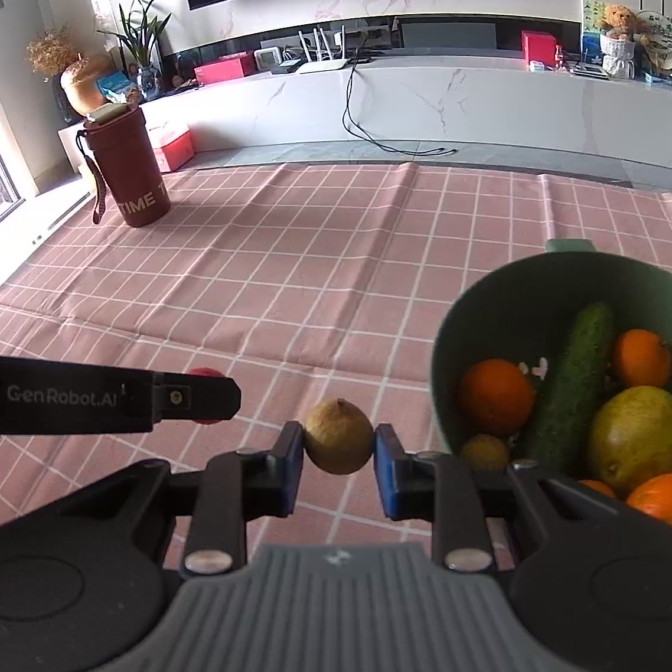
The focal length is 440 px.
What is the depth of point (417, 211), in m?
0.447
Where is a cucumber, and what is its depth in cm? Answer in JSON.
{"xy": [571, 393], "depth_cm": 21.2}
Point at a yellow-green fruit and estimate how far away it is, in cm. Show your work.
Location: (338, 430)
Edge pixels: (335, 399), (342, 474)
Size in pixels = sqrt((342 - 335)^2 + (474 - 399)^2) = 75 px
Actual size ≈ 2.4 cm
Distance = focal length * actual size / size in pixels = 440 * 2.4 / 75 = 14.1 cm
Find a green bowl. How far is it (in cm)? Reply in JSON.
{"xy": [515, 316], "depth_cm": 25.1}
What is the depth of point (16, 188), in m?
2.113
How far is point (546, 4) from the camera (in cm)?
121.1
